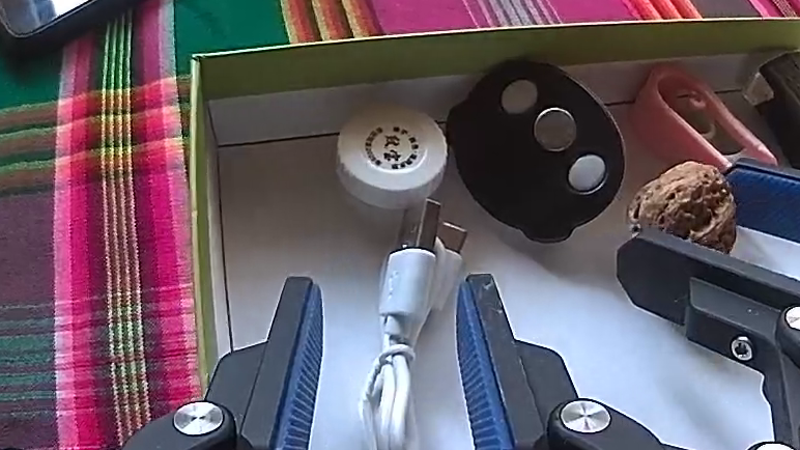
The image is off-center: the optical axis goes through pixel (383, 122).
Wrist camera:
where is the black oval disc relative to the camera? answer as x, y, z in mm, using x right, y down, z forward.
Answer: (38, 4, 157)
What is the camera-relative position of the walnut, in mm, with the axes x right, y down, z forward?
Answer: (73, 19, 145)
